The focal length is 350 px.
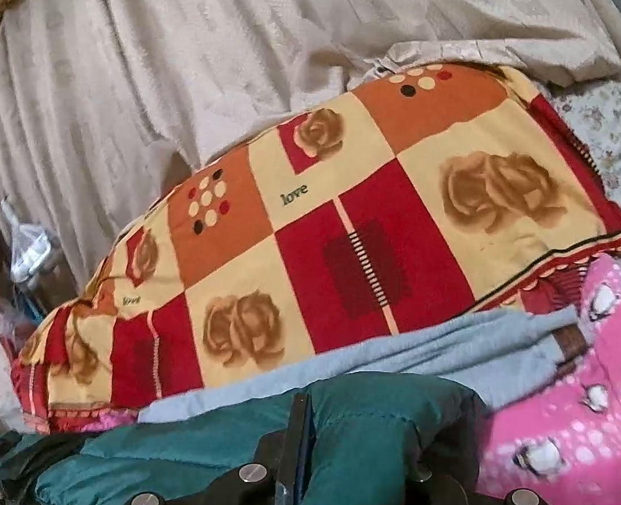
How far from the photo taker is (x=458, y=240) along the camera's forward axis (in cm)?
50.4

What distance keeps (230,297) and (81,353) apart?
1.436 ft

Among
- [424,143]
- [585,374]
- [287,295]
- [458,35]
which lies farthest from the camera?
[458,35]

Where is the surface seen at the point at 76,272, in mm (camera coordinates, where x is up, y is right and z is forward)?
(-39, -929, 1177)

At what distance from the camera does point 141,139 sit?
3.236ft

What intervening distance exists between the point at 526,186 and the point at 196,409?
0.69 m

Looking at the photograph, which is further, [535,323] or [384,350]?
[384,350]

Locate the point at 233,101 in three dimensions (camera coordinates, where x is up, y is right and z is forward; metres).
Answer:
(0.408, -0.204, 0.869)

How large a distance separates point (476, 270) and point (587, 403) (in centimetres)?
25.6

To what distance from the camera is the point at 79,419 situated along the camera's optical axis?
0.64m

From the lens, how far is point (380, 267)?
0.56m

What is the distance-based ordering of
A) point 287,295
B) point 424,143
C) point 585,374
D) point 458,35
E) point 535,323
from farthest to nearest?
1. point 458,35
2. point 287,295
3. point 424,143
4. point 535,323
5. point 585,374

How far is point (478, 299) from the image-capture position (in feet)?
1.56

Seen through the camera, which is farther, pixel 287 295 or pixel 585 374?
pixel 287 295

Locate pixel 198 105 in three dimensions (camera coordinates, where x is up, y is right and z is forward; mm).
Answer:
(424, -312, 905)

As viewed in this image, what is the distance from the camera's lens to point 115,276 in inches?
34.67

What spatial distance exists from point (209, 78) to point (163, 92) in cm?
13.9

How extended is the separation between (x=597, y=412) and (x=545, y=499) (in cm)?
12.2

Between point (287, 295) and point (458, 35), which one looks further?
point (458, 35)

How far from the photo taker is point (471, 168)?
514mm

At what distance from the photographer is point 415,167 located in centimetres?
56.2

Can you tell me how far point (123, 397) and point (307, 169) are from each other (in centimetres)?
65.2

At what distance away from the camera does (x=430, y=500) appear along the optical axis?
0.204 feet
